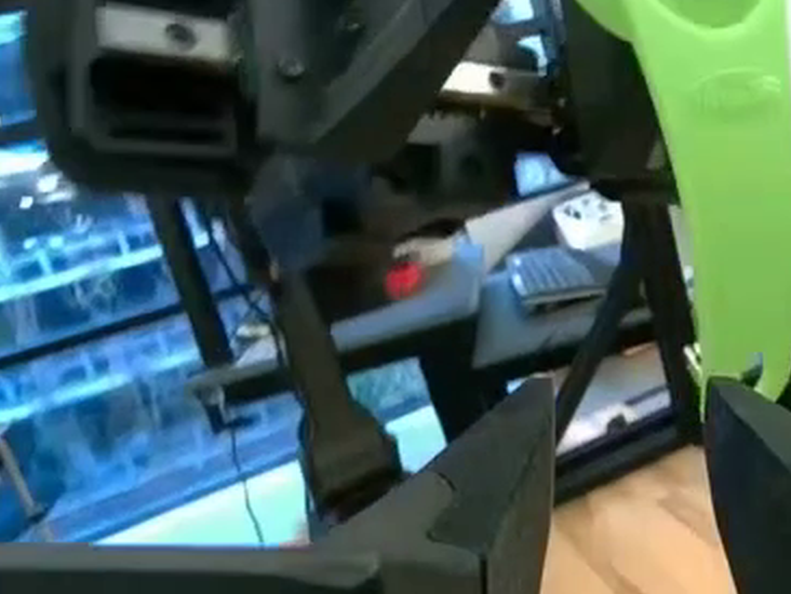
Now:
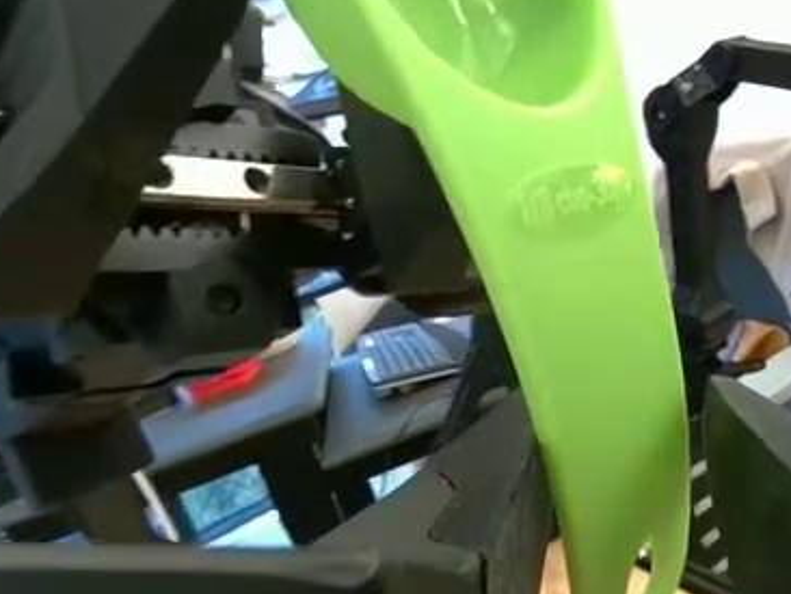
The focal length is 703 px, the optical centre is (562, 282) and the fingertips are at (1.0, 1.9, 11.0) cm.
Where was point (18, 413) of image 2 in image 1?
[319, 247]
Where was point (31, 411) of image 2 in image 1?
[328, 246]
